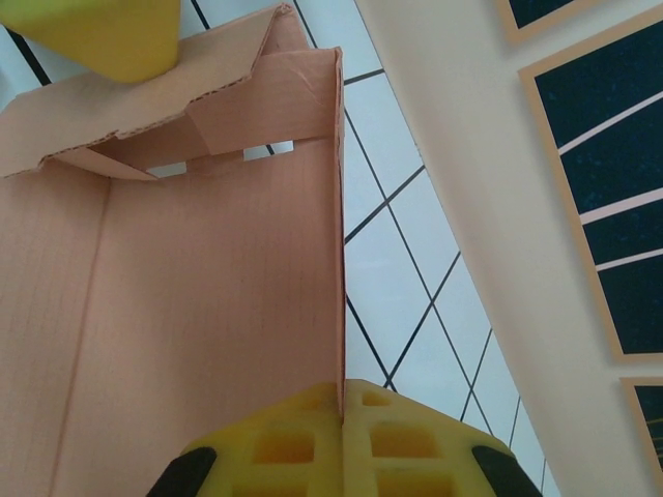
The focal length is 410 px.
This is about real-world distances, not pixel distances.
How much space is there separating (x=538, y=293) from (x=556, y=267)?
0.037 m

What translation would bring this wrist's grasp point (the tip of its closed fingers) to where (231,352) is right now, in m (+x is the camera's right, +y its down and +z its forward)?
(-0.034, -0.002, 0.039)

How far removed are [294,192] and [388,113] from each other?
268 millimetres

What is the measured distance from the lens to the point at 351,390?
0.271 ft

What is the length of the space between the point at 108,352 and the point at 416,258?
26.7 centimetres

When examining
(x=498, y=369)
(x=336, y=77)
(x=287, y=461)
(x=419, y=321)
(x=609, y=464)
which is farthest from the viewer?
(x=609, y=464)

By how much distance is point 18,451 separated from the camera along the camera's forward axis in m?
0.126

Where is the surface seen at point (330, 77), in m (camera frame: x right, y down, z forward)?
(0.000, -0.052, 0.122)

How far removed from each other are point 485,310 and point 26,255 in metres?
0.431

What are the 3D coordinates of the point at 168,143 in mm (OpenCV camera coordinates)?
(-59, -40, 147)

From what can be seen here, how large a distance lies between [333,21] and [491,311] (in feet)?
1.122

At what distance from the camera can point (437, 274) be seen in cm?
38.5

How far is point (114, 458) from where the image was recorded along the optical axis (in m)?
0.135

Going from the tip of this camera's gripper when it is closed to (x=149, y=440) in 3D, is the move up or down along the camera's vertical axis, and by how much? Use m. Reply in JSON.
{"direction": "down", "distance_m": 0.027}

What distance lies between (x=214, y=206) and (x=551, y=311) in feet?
1.396

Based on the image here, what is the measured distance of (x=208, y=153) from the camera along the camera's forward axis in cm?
15.0

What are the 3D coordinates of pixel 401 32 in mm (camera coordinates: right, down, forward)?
(68, -214, 394)

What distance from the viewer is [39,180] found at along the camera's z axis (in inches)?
5.39

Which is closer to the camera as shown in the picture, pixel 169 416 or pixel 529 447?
pixel 169 416

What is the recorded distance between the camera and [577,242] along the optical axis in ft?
1.338

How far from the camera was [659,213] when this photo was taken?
36.4 cm

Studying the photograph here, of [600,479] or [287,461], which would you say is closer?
[287,461]

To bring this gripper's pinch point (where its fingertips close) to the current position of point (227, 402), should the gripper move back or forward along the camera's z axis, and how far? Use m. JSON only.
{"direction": "forward", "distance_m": 0.035}

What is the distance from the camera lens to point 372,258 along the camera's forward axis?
0.306 metres

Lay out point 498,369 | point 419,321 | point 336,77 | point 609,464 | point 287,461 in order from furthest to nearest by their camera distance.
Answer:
point 609,464 > point 498,369 > point 419,321 > point 336,77 > point 287,461

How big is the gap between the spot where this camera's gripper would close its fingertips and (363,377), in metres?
0.183

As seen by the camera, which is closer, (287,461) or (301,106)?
(287,461)
